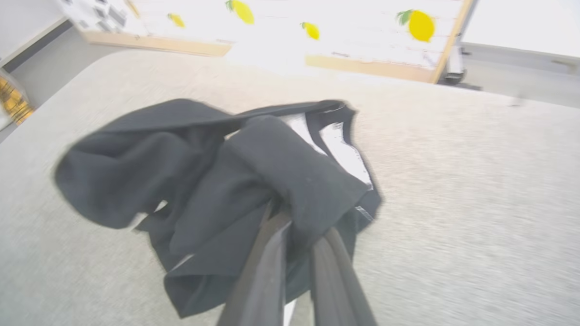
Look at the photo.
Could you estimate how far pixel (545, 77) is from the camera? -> The depth is 0.731 meters.
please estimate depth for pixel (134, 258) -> The depth is 0.226 meters.
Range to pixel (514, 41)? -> About 0.760 meters.
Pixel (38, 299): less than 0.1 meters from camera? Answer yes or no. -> no
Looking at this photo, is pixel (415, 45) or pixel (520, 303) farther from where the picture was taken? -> pixel (415, 45)
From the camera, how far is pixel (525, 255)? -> Somewhere near 0.189 meters.
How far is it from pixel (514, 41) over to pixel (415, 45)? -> Somewhere around 0.367 meters.
